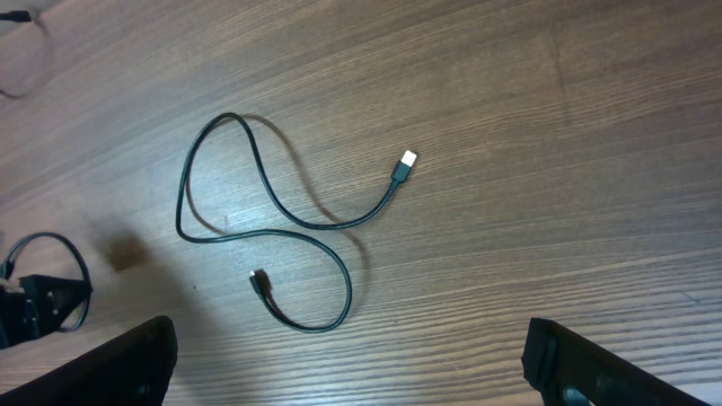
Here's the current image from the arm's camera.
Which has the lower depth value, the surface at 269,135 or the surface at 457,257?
The surface at 457,257
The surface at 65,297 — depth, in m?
0.414 meters
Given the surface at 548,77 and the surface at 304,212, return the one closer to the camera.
The surface at 548,77
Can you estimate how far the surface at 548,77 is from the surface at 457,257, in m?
0.189 meters
